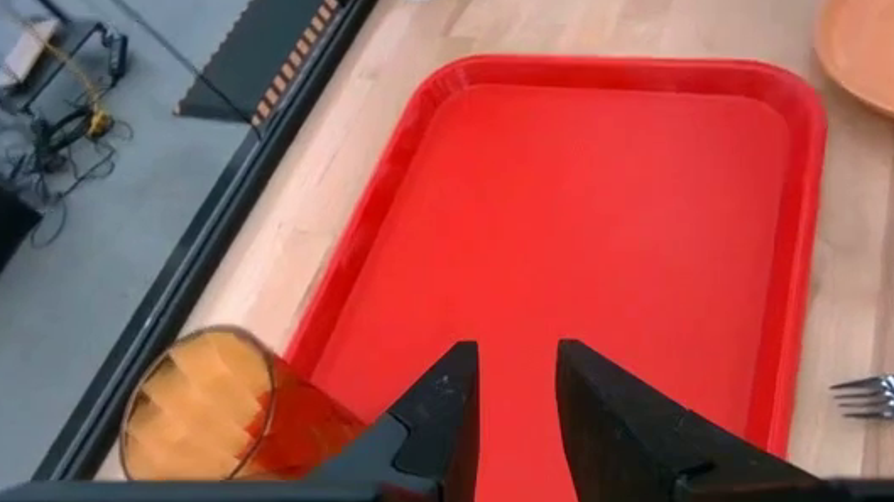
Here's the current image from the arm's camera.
On which side of the gripper's jaws does the amber cup appear in the photo, left or right?

left

Should the gripper translate right or left in the image frame to increase separation from the tray seen at column 588, row 203?

left

Image-space vertical direction needed to move the tray seen at column 588, row 203 onto the amber cup: up or down?

down

